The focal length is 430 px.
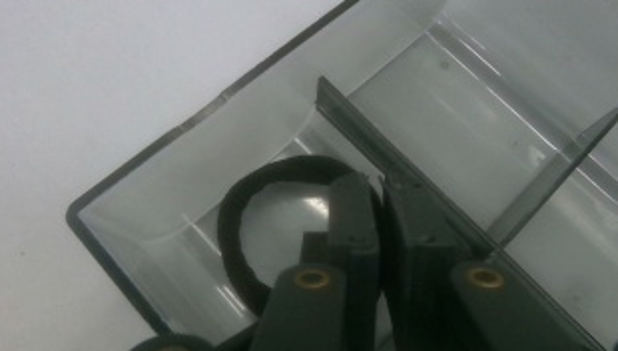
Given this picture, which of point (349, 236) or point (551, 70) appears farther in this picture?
point (551, 70)

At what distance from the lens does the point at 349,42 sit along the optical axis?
10.8cm

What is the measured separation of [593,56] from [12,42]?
0.177 m

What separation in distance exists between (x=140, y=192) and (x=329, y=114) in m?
0.057

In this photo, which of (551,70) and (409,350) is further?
(551,70)

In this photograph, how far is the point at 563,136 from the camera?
0.428ft

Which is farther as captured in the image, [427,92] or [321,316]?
[427,92]

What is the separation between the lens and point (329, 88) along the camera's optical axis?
0.113 meters

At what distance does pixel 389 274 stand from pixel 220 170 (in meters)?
0.054

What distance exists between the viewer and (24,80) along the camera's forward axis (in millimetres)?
141

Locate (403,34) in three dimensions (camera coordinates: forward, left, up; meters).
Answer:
(0.134, -0.030, 0.044)

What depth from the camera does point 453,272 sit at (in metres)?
0.068

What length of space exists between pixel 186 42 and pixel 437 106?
0.084 m

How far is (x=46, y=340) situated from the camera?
116 millimetres

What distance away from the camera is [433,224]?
0.076m

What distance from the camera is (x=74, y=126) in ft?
0.445

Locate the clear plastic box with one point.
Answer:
[142, 180]

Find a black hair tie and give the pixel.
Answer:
(246,230)

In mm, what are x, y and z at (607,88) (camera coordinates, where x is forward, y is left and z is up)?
(119, -86, 25)
